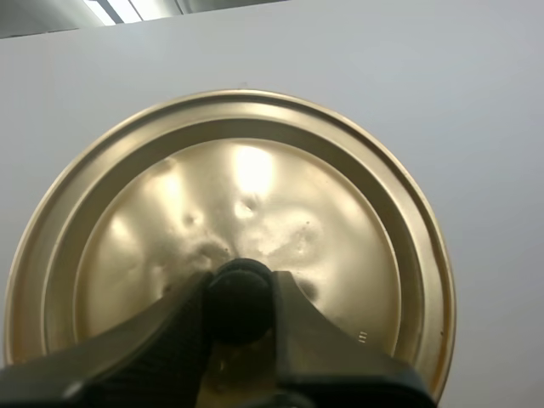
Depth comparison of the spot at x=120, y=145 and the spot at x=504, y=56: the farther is the spot at x=504, y=56.
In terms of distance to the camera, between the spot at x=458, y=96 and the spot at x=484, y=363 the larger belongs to the spot at x=458, y=96.
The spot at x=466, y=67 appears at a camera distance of 0.312m.
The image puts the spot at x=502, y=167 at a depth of 0.281m.
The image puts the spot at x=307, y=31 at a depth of 0.333m.
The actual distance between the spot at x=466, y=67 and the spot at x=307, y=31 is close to 0.158m.
